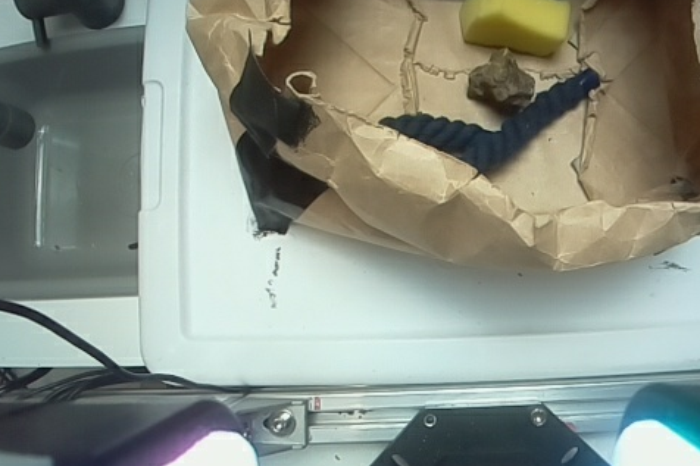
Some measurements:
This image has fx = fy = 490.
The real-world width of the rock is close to 33 millimetres.
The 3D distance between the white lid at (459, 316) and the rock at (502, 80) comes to 138 millimetres.
